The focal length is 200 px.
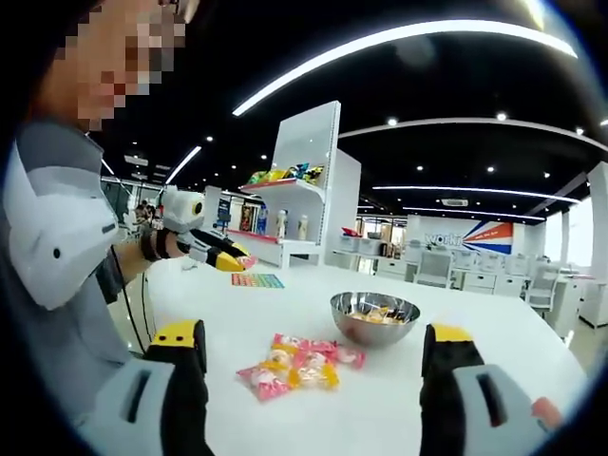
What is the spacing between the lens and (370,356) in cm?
32.7

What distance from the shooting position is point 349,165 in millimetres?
3676

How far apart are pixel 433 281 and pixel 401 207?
4626mm

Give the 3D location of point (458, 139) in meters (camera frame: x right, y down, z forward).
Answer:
(2.573, -1.592, 2.576)

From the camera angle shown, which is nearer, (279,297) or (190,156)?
(279,297)

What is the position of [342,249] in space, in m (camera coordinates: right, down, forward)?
(0.472, 0.318, 3.136)

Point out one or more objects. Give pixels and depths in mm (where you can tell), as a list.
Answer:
- bowl [374,318]
- smooth table [285,305]: 578 mm
- multicoloured grid card [257,280]: 799 mm

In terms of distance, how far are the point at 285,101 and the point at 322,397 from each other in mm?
3370

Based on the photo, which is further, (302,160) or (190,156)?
(190,156)

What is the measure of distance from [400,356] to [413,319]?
0.084 meters

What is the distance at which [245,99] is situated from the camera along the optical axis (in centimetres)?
216.0

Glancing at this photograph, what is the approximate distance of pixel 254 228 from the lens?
1477mm

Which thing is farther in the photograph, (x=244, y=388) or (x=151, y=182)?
(x=151, y=182)

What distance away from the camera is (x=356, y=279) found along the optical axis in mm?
1052

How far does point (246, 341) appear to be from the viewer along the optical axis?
338mm

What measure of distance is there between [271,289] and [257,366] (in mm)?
465

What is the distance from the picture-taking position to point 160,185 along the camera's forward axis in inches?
211.55

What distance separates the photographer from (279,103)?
2724 mm
